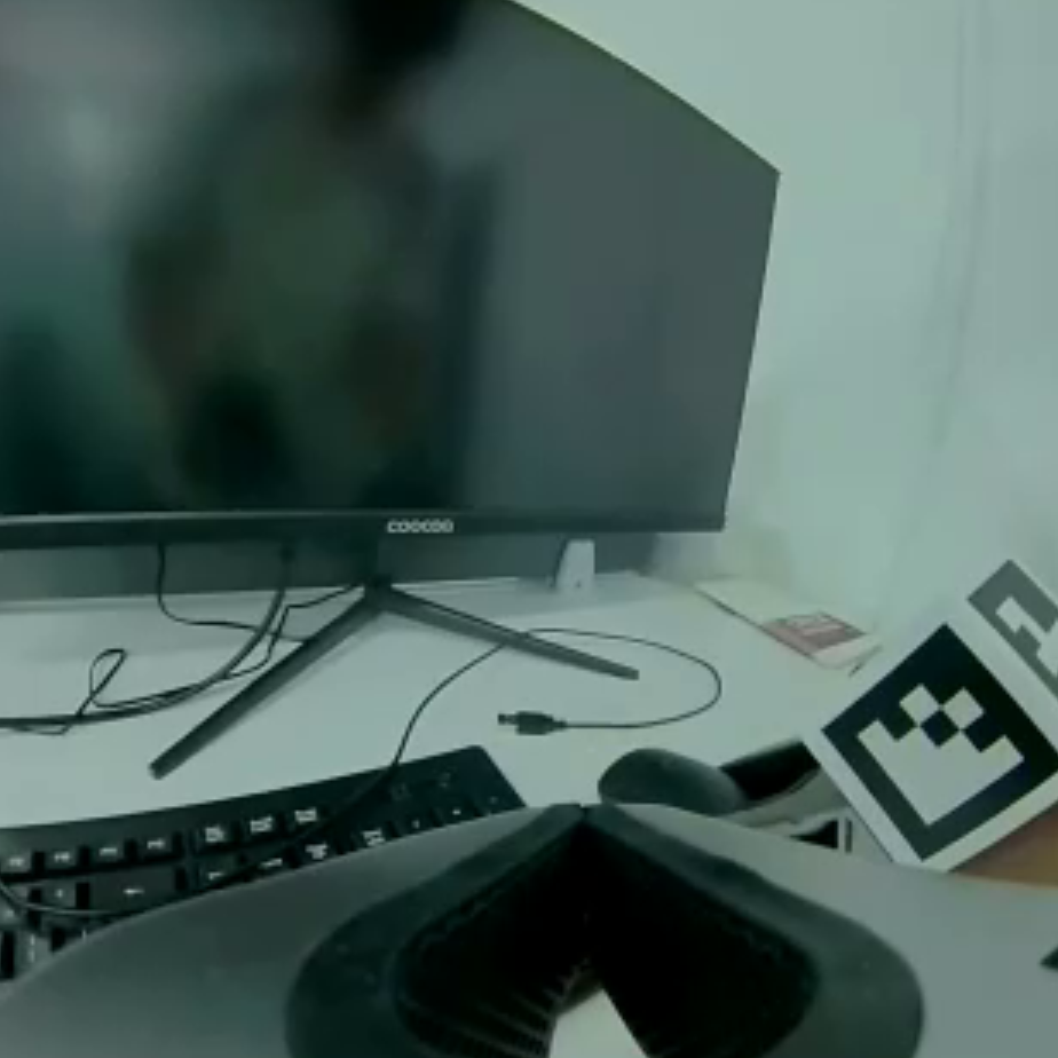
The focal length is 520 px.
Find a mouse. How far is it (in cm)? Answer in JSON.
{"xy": [650, 778], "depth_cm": 25.4}
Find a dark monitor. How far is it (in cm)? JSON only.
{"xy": [276, 231], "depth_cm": 21.6}
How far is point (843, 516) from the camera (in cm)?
63.0
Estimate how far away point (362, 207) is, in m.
0.236
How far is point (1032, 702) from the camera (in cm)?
11.3
